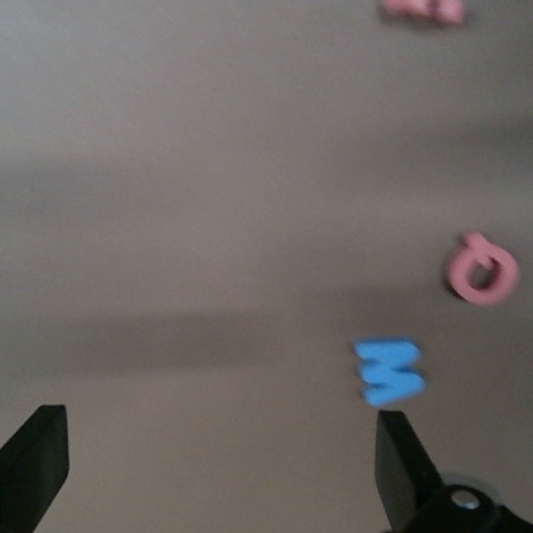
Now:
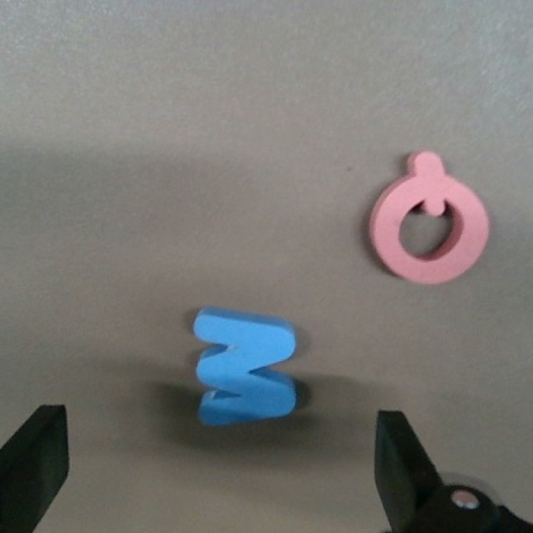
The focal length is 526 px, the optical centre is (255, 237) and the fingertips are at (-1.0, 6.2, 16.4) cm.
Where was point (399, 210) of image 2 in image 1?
[466, 266]
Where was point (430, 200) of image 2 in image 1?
[483, 259]
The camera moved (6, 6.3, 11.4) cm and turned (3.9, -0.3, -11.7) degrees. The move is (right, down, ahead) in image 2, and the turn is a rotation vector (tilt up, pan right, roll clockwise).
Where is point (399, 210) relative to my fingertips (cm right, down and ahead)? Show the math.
Match in image 1: (466, 266)
Lens distortion: small
Corrected for the turn = (466, 266) rotated by (-3.9, 0.3, 11.7) degrees = (457, 345)
Disparity in y = 345 - 210 = 135 px
Pixels from centre = 345 - 237 = 108 px
Depth = (focal length × move down - pixels from centre × move ahead) / disparity = (526 × 6.3 - 108 × 11.4) / 135 = (3313.8 - 1231.2) / 135 = 2082.6 / 135 = 15.4 cm
Right of the camera = (x - centre x) × depth / focal length = (399 - 255) × 15.4 / 526 = 4.2 cm
Down from the camera = (y - centre y) × depth / focal length = (210 - 237) × 15.4 / 526 = -0.8 cm
Offset = (right, down, depth) - fingertips = (4.2, -0.8, 15.4) - (-1.0, 6.2, 16.4) = (5.2, -7.0, -1.0) cm
Between the fingers? no
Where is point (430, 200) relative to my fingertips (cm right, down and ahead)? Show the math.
Match in image 1: (483, 259)
Lens distortion: small
Corrected for the turn = (483, 259) rotated by (-3.9, 0.3, 11.7) degrees = (475, 342)
Disparity in y = 342 - 200 = 142 px
Pixels from centre = 342 - 237 = 105 px
Depth = (focal length × move down - pixels from centre × move ahead) / disparity = (526 × 6.3 - 105 × 11.4) / 142 = (3313.8 - 1197) / 142 = 2116.8 / 142 = 14.9 cm
Right of the camera = (x - centre x) × depth / focal length = (430 - 255) × 14.9 / 526 = 5.0 cm
Down from the camera = (y - centre y) × depth / focal length = (200 - 237) × 14.9 / 526 = -1.0 cm
Offset = (right, down, depth) - fingertips = (5.0, -1.0, 14.9) - (-1.0, 6.2, 16.4) = (6.0, -7.2, -1.5) cm
Between the fingers? no
